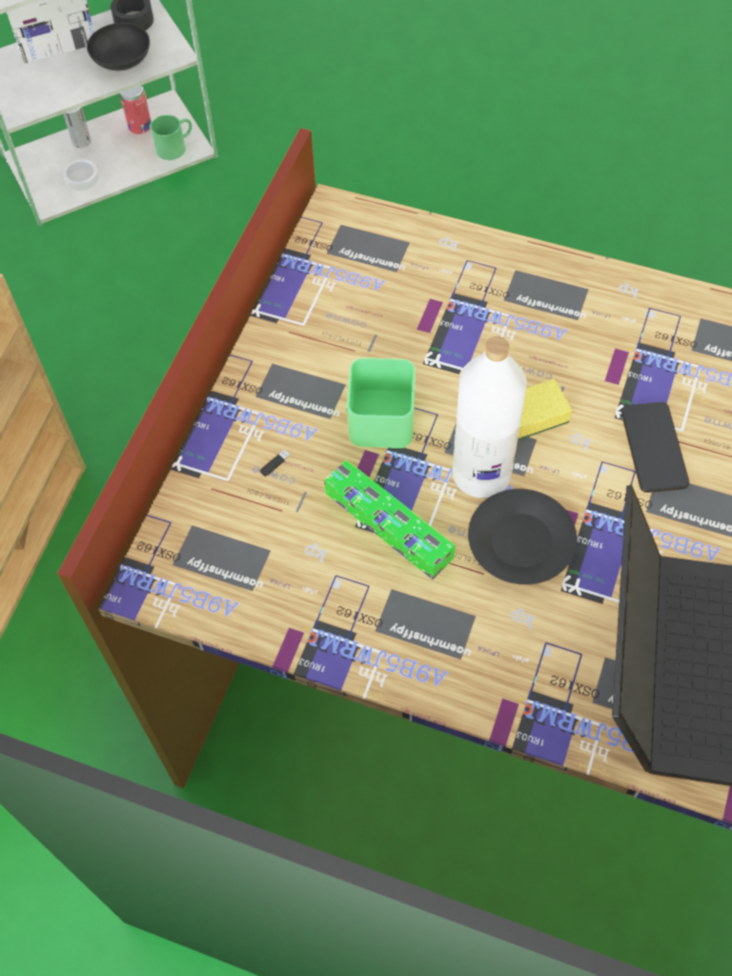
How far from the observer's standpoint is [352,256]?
199.2cm

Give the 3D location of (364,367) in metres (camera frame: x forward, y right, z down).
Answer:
(1.800, -0.002, -0.182)

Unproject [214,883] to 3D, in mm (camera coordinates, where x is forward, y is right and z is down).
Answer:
(1498, -190, 497)

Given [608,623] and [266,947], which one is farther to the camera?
[266,947]

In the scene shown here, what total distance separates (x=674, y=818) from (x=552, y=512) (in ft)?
3.169

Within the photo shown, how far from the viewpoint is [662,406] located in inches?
71.57

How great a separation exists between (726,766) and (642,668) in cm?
16.9

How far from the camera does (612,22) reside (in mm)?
3573

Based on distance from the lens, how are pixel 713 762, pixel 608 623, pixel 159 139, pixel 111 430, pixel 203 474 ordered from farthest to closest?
pixel 159 139
pixel 111 430
pixel 203 474
pixel 608 623
pixel 713 762

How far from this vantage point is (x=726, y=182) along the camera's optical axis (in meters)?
3.236

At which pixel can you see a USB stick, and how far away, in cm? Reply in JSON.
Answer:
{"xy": [274, 463], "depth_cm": 178.1}

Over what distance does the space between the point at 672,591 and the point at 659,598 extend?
0.85 inches

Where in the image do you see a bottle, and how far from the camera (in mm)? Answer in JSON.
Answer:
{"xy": [488, 420], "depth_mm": 1577}

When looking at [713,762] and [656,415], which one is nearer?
[713,762]

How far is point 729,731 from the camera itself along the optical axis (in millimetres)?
1554

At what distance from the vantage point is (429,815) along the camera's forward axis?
7.838 feet

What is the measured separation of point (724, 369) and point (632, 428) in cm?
19.5

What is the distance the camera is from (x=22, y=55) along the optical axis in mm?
3023

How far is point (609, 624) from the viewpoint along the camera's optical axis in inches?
64.85
